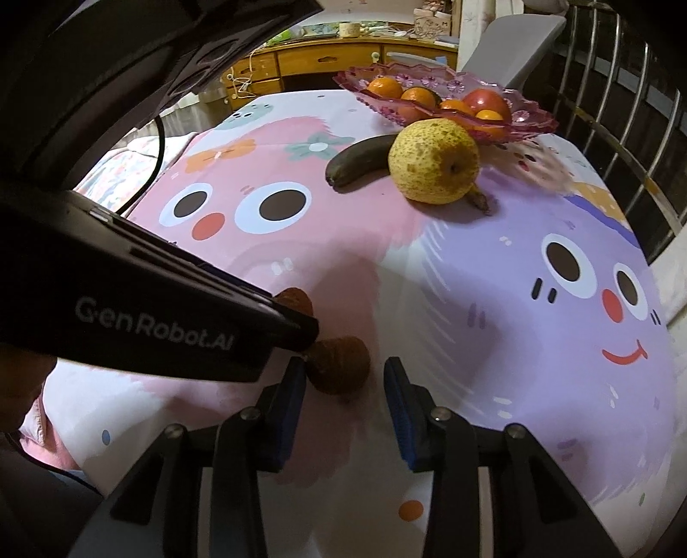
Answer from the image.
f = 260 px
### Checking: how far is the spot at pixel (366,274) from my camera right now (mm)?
166

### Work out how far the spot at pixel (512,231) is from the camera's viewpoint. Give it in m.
0.180

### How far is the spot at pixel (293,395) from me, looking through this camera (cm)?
9.1

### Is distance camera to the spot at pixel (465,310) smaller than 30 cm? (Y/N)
Y

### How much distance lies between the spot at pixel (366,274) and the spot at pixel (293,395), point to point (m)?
0.096

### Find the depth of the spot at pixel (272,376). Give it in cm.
13.7

